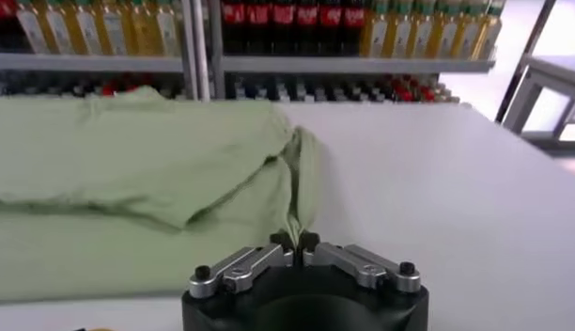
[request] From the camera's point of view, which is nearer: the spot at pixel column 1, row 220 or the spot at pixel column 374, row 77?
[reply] The spot at pixel column 1, row 220 is the nearer one.
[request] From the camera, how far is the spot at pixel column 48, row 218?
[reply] 9.7 in, roughly.
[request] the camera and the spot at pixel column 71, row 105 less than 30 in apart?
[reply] yep
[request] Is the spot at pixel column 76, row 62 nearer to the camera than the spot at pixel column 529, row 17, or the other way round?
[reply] The spot at pixel column 76, row 62 is closest.
